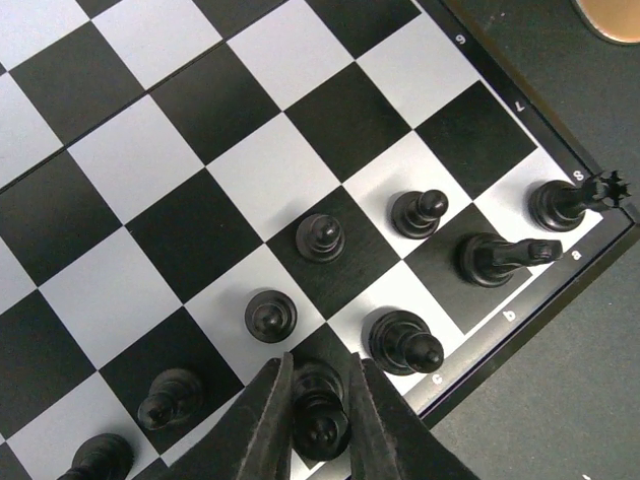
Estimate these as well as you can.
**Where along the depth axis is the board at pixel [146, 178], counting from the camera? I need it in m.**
0.127 m

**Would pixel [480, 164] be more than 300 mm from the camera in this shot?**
no

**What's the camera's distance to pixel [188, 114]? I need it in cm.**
13.1 cm

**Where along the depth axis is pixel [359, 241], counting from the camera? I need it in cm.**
12.9 cm

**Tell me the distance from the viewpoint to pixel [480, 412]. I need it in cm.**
13.9 cm

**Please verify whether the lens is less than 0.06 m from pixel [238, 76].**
no

